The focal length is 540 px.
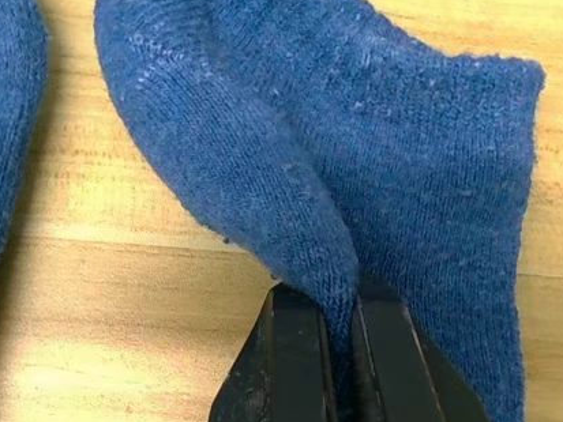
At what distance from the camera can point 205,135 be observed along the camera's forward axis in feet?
0.30

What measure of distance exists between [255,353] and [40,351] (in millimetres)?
53

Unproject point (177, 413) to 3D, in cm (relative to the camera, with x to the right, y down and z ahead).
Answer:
(-2.0, 3.9, 10.2)

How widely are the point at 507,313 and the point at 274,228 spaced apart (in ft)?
0.16

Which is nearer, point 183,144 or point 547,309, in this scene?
point 183,144

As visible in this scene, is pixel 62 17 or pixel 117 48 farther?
pixel 62 17

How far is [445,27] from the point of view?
13.0cm

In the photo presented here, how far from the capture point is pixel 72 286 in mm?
107

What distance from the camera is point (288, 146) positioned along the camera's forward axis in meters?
0.09

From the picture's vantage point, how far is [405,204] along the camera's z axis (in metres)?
0.10

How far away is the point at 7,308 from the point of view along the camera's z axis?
10.4 cm

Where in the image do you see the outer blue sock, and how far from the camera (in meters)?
(386,164), 0.105 meters

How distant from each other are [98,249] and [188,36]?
0.152 ft

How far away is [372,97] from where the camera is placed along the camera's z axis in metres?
0.11

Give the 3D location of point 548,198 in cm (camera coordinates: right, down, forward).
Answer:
(6.0, -0.3, 12.0)

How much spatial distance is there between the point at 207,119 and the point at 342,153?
28mm

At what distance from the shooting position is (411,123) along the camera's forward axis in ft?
0.35
